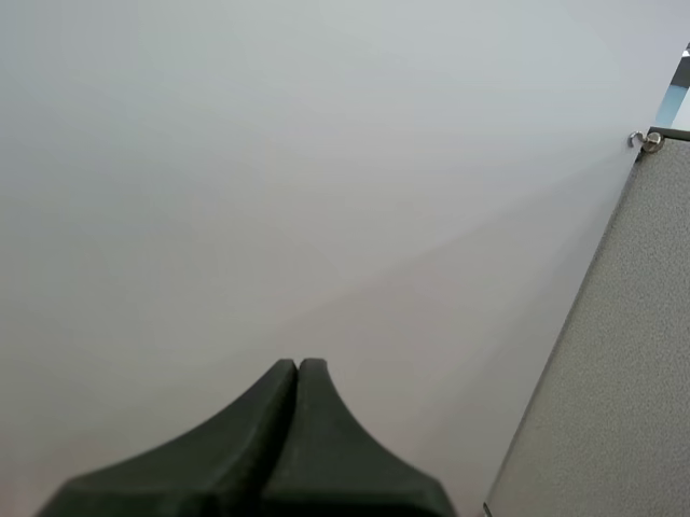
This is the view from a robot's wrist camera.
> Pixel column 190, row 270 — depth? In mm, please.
421 mm.
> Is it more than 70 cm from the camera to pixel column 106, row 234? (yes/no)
No.
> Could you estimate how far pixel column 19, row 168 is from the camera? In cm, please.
Around 35.3 cm.
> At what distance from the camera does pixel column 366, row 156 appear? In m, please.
0.402 m.
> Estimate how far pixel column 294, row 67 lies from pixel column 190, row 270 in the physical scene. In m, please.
It's about 0.219 m.
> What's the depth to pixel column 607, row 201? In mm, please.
The camera is 474 mm from pixel column 607, row 201.
